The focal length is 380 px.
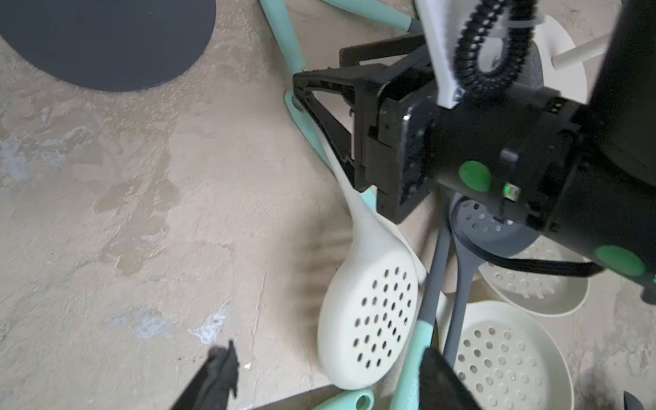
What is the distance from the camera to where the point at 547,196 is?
15.3 cm

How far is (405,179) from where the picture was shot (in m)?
0.179

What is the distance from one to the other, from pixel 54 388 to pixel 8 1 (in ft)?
0.670

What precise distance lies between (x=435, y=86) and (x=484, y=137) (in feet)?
0.099

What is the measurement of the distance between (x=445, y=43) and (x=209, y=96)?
177 millimetres

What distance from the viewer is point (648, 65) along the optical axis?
0.101m

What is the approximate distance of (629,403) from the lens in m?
0.394

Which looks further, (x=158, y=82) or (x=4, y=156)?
(x=158, y=82)

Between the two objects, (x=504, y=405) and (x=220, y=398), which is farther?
(x=504, y=405)

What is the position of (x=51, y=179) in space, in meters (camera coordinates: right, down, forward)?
(-0.157, -0.015, 0.214)

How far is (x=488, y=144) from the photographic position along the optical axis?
161 millimetres

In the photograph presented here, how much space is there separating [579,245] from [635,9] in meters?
0.087

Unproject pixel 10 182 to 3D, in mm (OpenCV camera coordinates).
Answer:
(-173, -12, 206)

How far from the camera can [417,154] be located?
176 mm

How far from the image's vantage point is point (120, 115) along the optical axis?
23.4 centimetres

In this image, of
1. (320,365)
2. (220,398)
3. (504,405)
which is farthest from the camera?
(504,405)

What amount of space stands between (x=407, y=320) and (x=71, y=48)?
0.277 meters

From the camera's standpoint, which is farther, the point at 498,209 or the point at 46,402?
the point at 46,402

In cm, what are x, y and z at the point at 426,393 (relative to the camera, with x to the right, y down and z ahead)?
(2.4, 4.3, 10.0)

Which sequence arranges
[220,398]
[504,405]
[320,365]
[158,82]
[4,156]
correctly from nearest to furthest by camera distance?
[220,398]
[4,156]
[158,82]
[320,365]
[504,405]

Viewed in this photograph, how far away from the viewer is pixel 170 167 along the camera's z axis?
245 millimetres

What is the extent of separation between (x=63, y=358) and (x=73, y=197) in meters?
0.079

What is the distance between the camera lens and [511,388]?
0.329 meters
